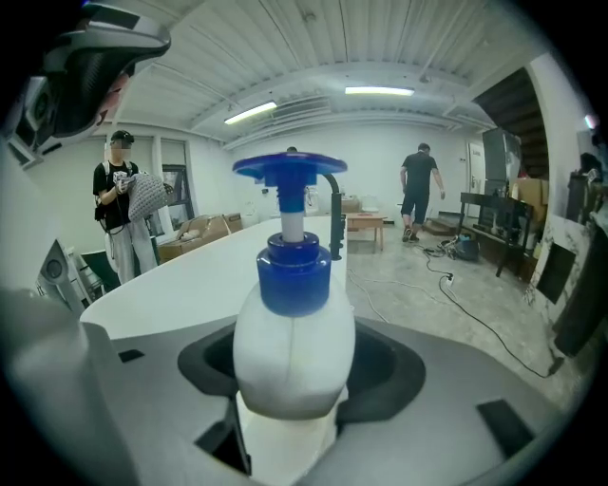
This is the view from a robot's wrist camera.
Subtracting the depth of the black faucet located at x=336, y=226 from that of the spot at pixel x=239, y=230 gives 2.86 metres.
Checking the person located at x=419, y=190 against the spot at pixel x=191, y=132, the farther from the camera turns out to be the spot at pixel x=191, y=132.
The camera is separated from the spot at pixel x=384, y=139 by 2.60 metres.
